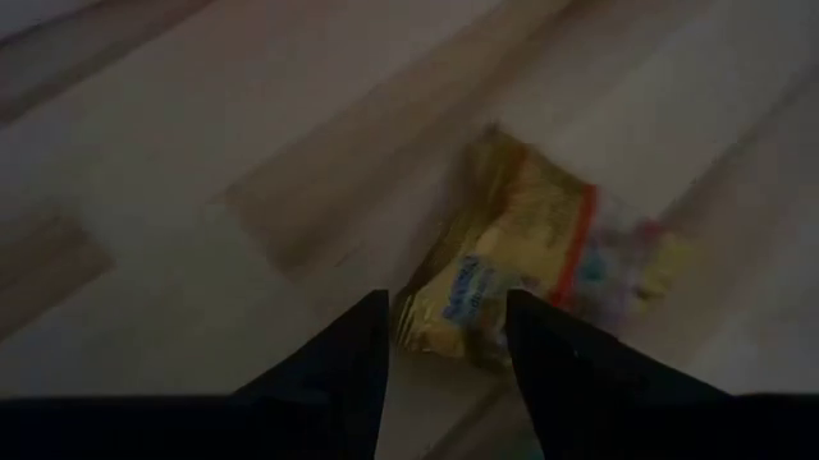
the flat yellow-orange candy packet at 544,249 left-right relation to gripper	right
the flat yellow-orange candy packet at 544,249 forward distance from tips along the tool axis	1.6cm
